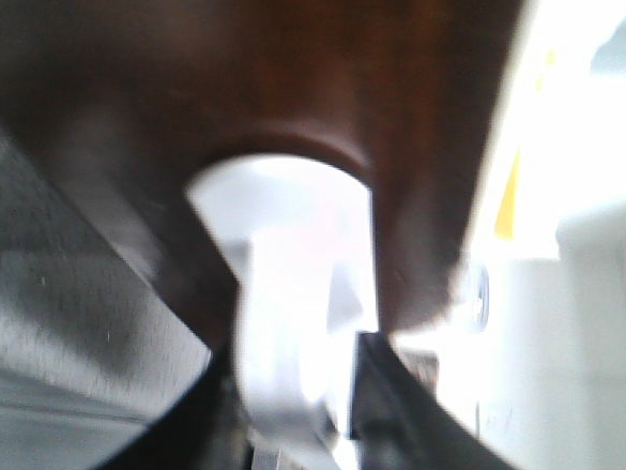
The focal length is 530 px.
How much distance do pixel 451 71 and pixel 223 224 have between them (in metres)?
0.04

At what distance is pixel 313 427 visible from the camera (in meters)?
0.09

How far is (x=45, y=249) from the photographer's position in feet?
0.94

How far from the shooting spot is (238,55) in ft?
0.22

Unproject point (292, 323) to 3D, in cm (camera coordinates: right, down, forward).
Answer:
(-0.3, 1.5, 8.7)

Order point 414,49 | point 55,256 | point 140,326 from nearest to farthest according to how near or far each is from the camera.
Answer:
1. point 414,49
2. point 55,256
3. point 140,326

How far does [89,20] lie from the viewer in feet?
0.21

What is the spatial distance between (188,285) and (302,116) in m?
0.06

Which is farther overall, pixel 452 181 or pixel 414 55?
pixel 452 181

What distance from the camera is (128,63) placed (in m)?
0.07

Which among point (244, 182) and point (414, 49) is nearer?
point (414, 49)

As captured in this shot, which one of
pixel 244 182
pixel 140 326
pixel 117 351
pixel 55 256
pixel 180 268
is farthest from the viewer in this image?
pixel 140 326

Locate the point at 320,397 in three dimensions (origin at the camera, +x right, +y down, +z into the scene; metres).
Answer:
(0.001, 0.027, 0.089)

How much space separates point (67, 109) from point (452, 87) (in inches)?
2.23

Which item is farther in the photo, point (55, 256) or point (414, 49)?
point (55, 256)

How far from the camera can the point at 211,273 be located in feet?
0.38

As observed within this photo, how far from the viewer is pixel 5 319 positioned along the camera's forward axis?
0.860 ft

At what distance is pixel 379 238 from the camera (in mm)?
101

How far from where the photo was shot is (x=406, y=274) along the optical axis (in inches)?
4.54

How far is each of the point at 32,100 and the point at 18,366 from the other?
0.24 m

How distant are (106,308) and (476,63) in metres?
0.33

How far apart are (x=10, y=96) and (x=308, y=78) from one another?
0.147 ft

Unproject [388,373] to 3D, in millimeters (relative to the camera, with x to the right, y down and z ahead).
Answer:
(13, 24, 95)
